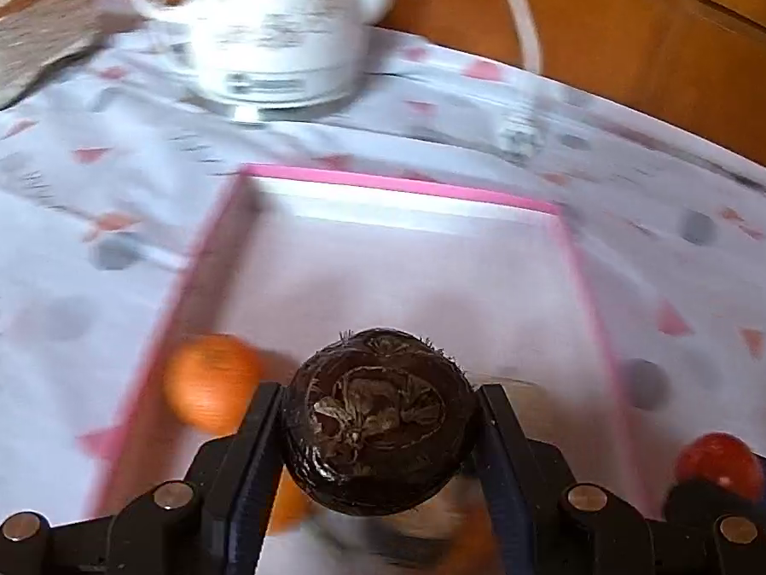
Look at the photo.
> Quick check: width of the dark brown hairy fruit?
A. 1.0 centimeters B. 1.5 centimeters C. 4.0 centimeters D. 2.5 centimeters
C
> Check which of the pink-rimmed tray and the white kettle is farther from the camera.
A. the pink-rimmed tray B. the white kettle
B
> I need to know which of the woven box and the dark brown hairy fruit is farther from the camera.
A. the woven box B. the dark brown hairy fruit
A
